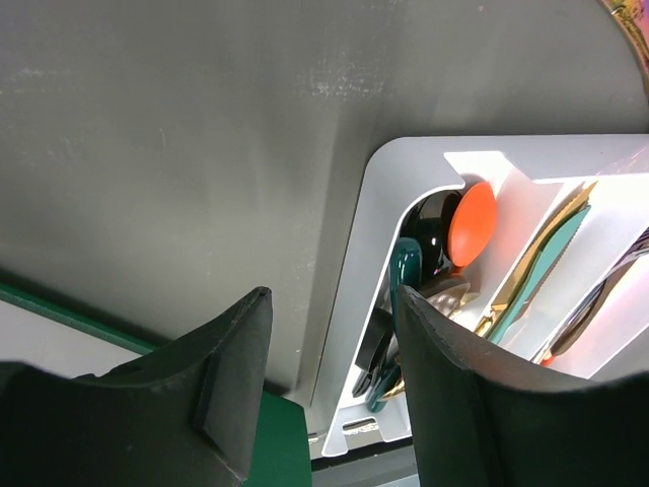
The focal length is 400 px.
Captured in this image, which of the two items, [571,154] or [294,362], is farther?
[294,362]

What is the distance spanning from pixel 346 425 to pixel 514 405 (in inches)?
14.38

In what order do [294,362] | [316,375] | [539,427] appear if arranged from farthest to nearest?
1. [316,375]
2. [294,362]
3. [539,427]

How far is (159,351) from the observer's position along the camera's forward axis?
88mm

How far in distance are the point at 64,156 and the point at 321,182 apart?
9.6 centimetres

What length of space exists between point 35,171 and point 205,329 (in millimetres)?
90

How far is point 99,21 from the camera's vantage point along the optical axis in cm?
11.2

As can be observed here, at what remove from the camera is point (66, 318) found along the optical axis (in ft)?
0.550

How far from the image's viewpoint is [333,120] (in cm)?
15.3

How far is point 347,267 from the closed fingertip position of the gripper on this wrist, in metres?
0.059

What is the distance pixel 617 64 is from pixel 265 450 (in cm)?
26.9

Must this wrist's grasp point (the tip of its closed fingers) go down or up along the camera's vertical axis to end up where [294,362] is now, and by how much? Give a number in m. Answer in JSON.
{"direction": "down", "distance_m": 0.063}

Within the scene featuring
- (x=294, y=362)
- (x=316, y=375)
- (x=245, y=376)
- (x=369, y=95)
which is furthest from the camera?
(x=316, y=375)

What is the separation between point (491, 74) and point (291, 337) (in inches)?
7.11

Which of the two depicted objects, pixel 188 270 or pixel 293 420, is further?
pixel 293 420

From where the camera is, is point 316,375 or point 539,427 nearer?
point 539,427

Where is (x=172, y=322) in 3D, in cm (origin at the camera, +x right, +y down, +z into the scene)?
(-8.3, 4.1, 20.9)

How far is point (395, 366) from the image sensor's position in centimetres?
27.8

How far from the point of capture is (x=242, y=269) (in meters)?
0.197

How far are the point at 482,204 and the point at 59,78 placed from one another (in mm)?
172

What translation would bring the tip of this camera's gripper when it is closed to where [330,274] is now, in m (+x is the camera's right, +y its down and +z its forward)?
(-0.001, -0.003, 0.069)

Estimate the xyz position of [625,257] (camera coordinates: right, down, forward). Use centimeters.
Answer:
(20.5, 0.9, 27.1)

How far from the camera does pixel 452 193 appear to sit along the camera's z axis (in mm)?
185

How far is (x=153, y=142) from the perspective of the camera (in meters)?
0.140

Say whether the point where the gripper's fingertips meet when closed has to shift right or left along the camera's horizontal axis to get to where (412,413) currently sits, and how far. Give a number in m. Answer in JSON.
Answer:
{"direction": "right", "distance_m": 0.024}

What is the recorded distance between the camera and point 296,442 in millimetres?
266

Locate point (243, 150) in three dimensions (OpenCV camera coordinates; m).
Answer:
(-0.033, -0.036, 0.152)
